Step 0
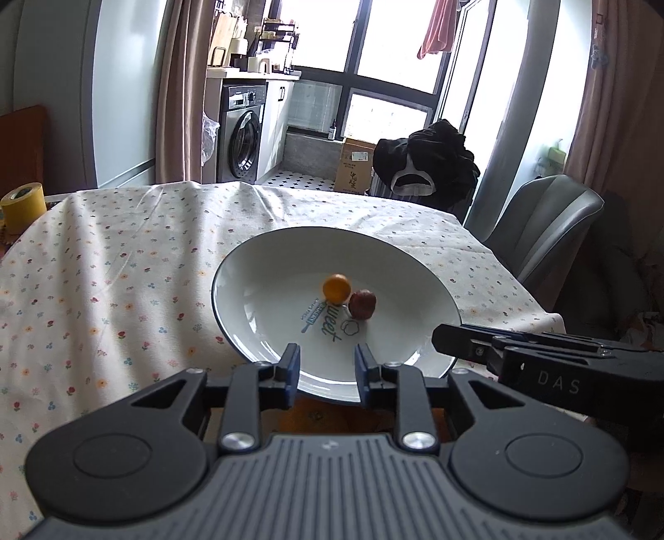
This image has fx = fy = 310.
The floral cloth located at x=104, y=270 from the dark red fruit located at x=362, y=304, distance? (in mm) 257 millimeters
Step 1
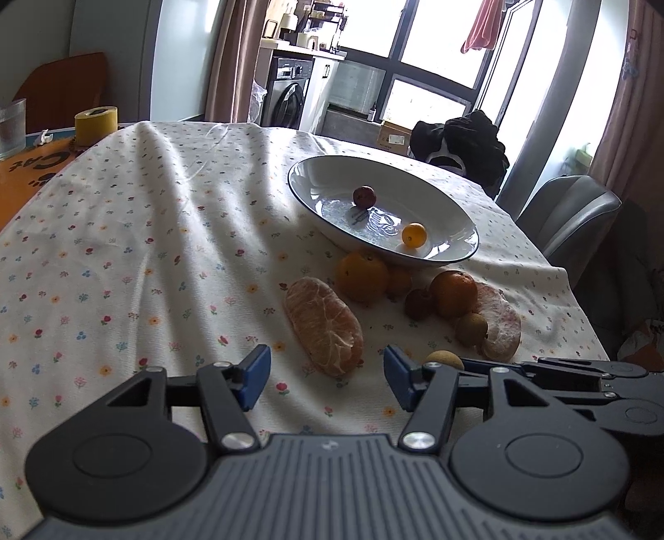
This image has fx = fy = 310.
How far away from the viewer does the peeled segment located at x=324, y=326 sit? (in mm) 189 millimeters
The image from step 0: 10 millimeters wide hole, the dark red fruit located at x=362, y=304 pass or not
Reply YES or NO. NO
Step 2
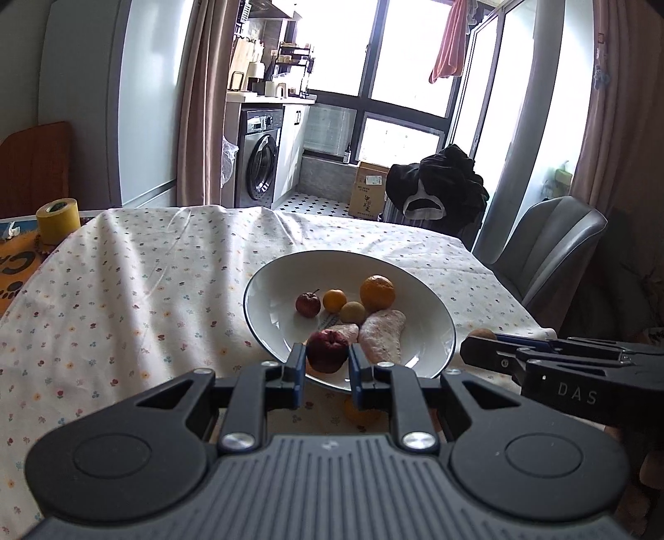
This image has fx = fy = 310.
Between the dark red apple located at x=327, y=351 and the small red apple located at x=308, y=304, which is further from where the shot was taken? the small red apple
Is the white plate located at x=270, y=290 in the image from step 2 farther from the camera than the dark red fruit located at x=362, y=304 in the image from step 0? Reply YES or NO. YES
